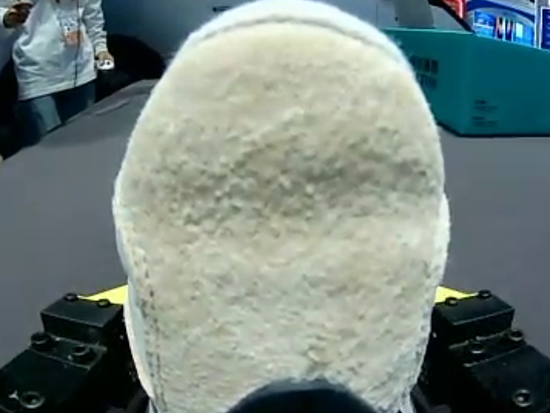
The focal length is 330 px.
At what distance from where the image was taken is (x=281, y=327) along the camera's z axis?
55mm

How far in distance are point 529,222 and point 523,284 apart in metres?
0.081

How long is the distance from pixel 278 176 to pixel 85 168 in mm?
323

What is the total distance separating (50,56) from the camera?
911mm

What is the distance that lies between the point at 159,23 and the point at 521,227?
2.640 meters

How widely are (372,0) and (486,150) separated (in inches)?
99.55

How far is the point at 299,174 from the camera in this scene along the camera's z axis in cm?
5.3

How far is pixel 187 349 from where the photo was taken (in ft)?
0.185

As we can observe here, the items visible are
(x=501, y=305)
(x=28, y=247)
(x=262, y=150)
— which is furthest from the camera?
(x=28, y=247)

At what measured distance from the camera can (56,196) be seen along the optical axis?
0.248 m

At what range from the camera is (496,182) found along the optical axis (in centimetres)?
26.1

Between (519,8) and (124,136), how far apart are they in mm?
6829

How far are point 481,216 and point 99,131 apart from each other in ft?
1.545

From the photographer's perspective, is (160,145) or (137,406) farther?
(137,406)

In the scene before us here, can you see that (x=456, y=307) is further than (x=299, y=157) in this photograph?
Yes

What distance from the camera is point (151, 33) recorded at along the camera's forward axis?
7.086 ft

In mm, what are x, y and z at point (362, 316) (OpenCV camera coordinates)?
(16, 21, 56)

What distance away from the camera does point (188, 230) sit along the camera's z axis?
0.055m

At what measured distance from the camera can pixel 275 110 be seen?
50 mm

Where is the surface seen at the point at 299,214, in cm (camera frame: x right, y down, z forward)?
(0.4, 0.1, 5.4)

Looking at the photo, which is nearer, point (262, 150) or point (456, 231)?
point (262, 150)

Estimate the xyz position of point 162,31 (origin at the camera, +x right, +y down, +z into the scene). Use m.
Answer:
(-0.889, -1.333, 2.167)

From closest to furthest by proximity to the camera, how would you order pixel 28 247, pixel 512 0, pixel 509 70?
1. pixel 28 247
2. pixel 509 70
3. pixel 512 0
